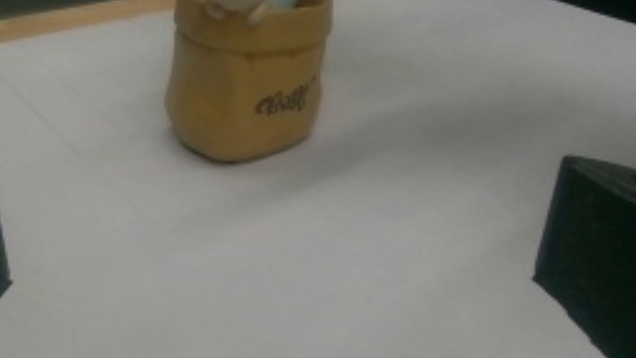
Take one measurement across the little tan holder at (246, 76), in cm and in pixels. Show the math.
True span ≈ 7.2 cm
Edges: (175, 63), (318, 76)
Span in the image = sqrt((318 - 175)^2 + (76 - 63)^2) = 144 px
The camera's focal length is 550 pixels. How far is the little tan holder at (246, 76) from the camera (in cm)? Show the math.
Distance from the camera = focal length * true span / span in the image = 550 * 7.2 / 144 = 27.5 cm
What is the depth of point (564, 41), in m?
0.465
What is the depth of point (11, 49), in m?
0.385
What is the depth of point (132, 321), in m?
0.200
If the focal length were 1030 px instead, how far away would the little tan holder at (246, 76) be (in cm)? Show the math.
Distance from the camera = focal length * true span / span in the image = 1030 * 7.2 / 144 = 51.5 cm
